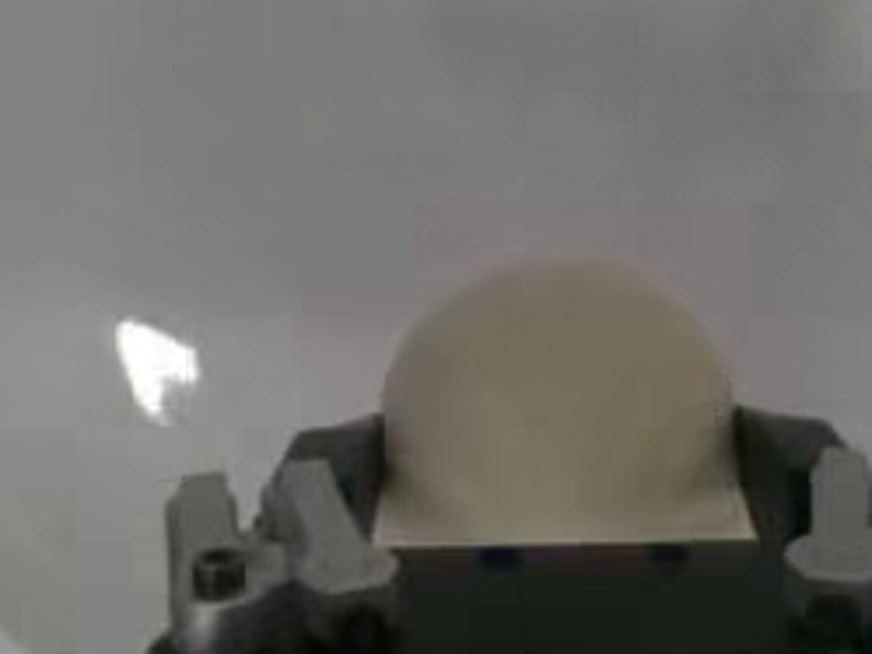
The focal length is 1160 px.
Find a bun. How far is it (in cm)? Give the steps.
Pixel: (558, 396)
Opposite edges: (383, 403), (733, 403)
Span in the image = 733 - 383 = 350 px
Actual span ≈ 7.1 cm
Distance from the camera = focal length · actual span / span in the image = 1160 · 7.1 / 350 = 23.5 cm
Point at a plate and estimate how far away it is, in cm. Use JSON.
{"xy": [110, 57], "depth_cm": 33.8}
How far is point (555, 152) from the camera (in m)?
0.35
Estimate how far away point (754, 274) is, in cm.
36.1
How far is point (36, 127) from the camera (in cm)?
33.6
